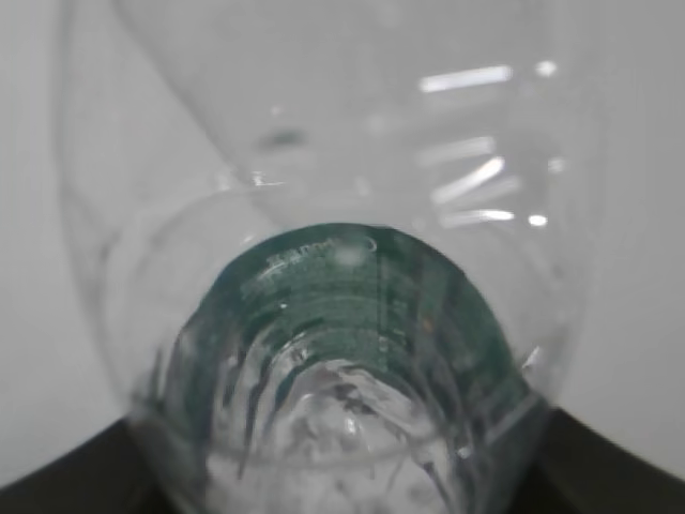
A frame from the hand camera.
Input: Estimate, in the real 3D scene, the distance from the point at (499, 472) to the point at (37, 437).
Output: ~225 millimeters.
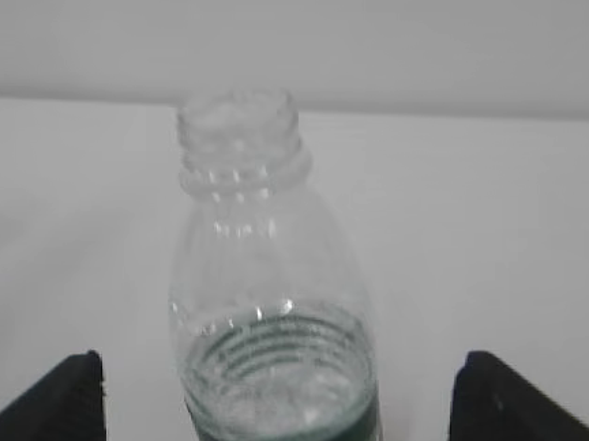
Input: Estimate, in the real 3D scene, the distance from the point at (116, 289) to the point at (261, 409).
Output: ~222 millimeters.
